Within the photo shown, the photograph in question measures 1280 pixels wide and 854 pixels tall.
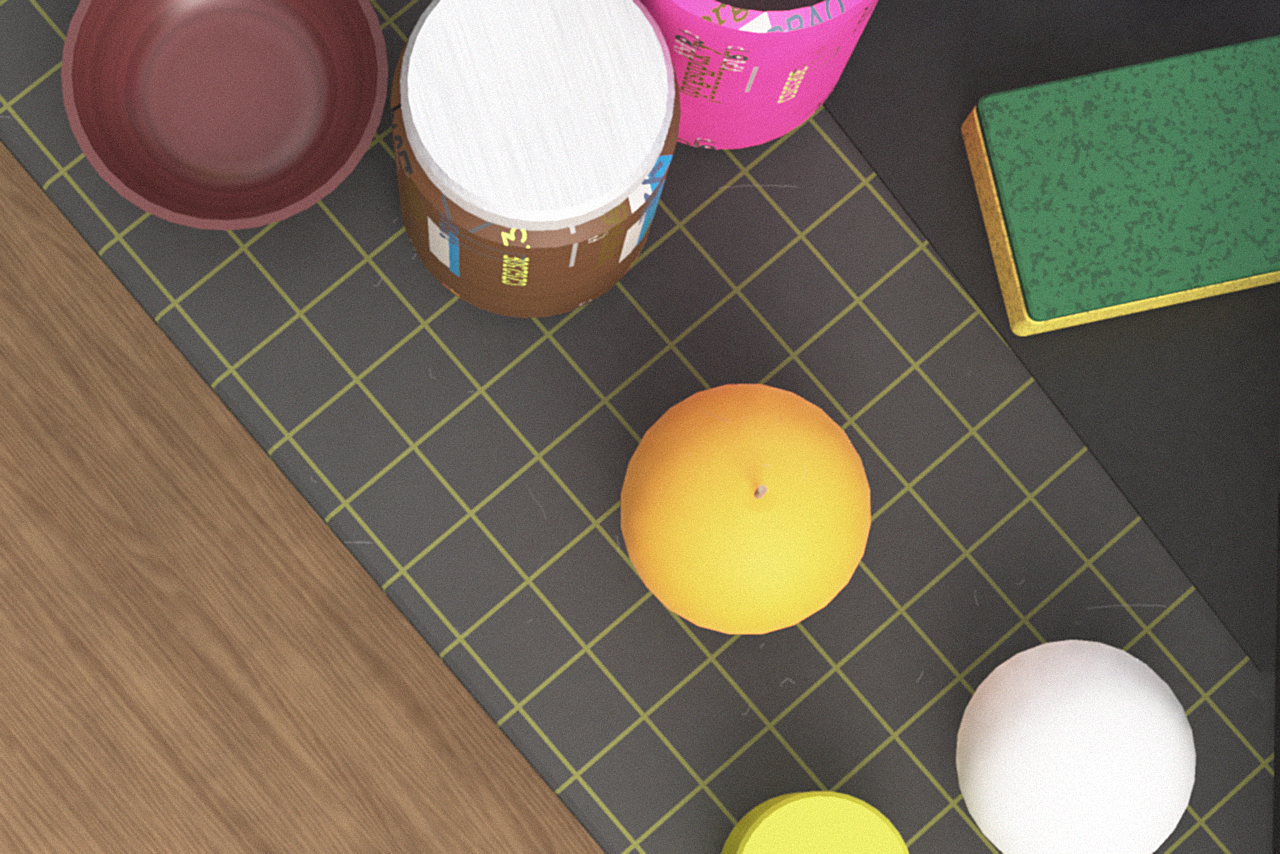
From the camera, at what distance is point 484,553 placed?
740mm

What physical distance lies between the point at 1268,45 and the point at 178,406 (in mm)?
787

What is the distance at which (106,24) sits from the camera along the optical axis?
0.739 m

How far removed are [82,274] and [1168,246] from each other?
81.0 centimetres

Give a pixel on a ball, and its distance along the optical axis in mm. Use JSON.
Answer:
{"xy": [1075, 753], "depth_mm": 677}

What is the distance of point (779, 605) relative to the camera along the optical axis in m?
0.692

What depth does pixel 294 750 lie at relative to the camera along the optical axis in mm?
1366

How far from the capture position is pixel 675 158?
0.763m

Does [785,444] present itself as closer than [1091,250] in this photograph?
Yes

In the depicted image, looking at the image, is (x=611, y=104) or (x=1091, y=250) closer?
(x=611, y=104)

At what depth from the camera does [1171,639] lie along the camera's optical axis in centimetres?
75.0

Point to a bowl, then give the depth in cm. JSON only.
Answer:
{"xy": [224, 102], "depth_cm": 75.2}

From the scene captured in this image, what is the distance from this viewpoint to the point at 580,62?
0.642m

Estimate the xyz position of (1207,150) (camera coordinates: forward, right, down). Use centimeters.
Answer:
(74.2, 16.8, -8.2)

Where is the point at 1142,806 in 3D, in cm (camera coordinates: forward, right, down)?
(68.0, 13.6, 10.3)

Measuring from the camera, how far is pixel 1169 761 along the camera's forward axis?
2.244 ft

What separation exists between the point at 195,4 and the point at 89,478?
668mm

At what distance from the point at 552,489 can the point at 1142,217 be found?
0.191 meters

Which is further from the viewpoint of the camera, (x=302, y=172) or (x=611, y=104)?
(x=302, y=172)
